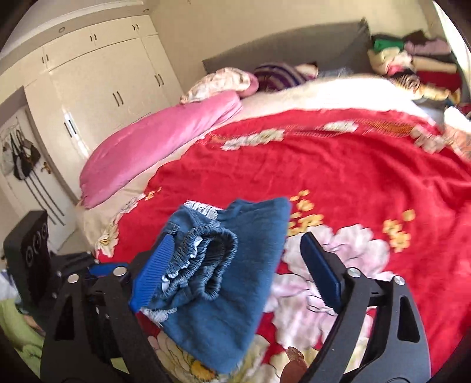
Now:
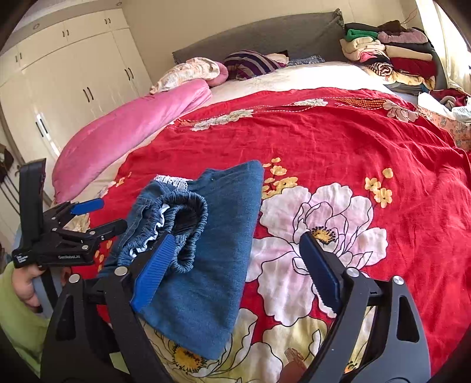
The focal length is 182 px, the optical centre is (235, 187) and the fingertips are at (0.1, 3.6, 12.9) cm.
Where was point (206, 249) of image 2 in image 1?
[231, 282]
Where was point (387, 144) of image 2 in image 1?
[411, 181]
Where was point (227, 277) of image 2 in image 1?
[247, 308]
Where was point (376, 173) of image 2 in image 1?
[397, 214]
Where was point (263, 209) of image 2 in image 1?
[286, 247]
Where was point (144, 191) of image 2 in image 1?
[174, 217]
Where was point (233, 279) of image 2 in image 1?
[252, 310]
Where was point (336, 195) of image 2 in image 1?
[356, 238]
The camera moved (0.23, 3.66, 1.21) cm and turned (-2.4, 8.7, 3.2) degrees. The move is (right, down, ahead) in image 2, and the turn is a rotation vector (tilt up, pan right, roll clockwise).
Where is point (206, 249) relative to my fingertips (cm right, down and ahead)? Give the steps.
Match in image 1: (231, 282)
Lens distortion: too large to triangulate
Depth ≈ 18.3 cm
Right of the camera ≈ -3.0 cm
Down from the camera ≈ 6.6 cm
Offset = (right, down, depth) - fingertips = (-3.0, 6.6, 18.3) - (0.1, 3.6, 12.9) = (-3.1, 3.0, 5.4) cm
Would closing now pinch that exact spot? no
